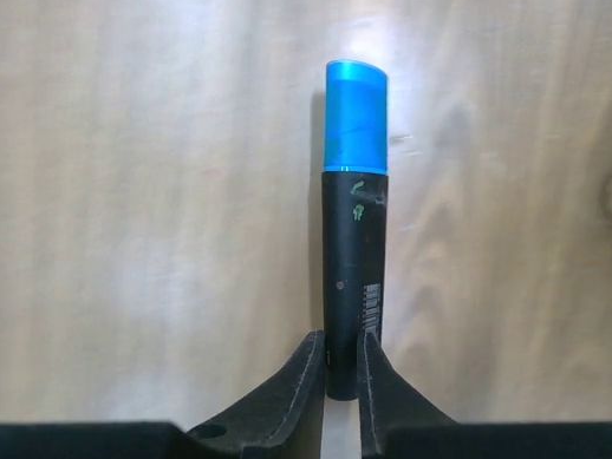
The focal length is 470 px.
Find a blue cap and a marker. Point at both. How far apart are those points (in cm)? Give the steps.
Blue cap: at (355, 84), depth: about 12.9 cm
Marker: at (355, 161), depth: about 13.1 cm
Offset across the image: about 2.1 cm
Depth offset = 13.1 - 12.9 = 0.2 cm
Distance = sqrt(offset across the image^2 + depth offset^2) = sqrt(2.1^2 + 0.2^2) = 2.1 cm
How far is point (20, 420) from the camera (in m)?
0.155
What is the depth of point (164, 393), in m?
0.162
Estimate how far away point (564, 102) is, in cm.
17.1
